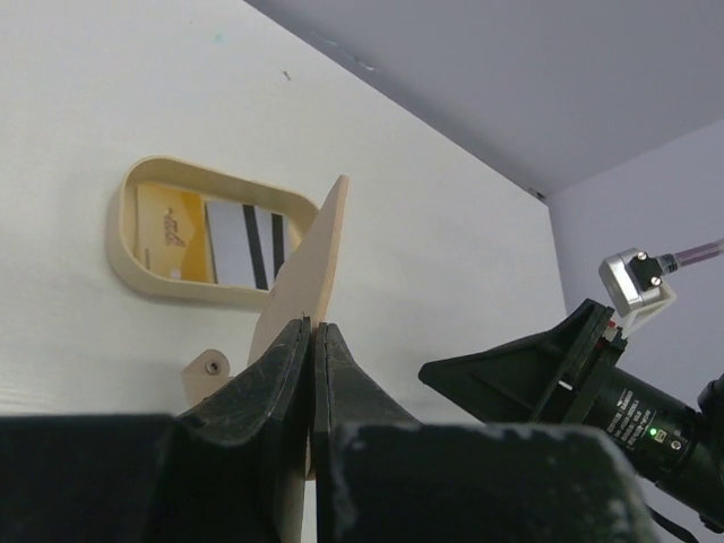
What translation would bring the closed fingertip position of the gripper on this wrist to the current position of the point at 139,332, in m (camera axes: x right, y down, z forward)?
(-0.150, 0.026, 0.202)

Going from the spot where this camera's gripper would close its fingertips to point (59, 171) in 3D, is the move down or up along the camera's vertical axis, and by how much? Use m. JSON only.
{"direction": "up", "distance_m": 0.092}

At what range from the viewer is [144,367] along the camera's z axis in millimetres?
345

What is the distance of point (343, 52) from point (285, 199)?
0.298 meters

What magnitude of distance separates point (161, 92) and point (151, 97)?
1.3 centimetres

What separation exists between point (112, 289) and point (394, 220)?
342 millimetres

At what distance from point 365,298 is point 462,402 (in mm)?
212

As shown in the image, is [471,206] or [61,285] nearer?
[61,285]

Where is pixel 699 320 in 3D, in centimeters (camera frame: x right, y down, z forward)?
(47.1, 6.9, 70.8)

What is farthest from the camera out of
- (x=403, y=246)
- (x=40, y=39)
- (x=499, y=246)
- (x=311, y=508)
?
(x=499, y=246)

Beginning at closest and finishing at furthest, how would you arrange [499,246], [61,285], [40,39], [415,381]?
[61,285] < [40,39] < [415,381] < [499,246]

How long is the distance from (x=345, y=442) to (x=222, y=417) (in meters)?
0.048

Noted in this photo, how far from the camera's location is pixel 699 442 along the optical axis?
297 millimetres

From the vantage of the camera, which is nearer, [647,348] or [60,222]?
[60,222]

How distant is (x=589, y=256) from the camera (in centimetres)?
87.0

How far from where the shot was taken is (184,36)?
1.548 ft

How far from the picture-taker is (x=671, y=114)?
760 mm

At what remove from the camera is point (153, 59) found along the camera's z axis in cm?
43.8

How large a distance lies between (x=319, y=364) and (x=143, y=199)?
12.71 inches

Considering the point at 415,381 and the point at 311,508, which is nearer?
the point at 311,508

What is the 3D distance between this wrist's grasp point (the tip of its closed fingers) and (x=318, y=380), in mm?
52

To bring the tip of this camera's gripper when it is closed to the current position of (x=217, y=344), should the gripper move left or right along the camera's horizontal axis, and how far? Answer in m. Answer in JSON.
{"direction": "left", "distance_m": 0.103}

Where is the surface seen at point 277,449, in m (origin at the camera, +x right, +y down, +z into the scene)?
(-0.012, 0.025, 0.067)

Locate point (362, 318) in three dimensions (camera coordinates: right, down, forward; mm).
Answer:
(0, 49, 508)

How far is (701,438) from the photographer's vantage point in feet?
0.978

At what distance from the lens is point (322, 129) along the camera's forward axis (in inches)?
22.19

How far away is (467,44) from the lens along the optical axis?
64.0cm
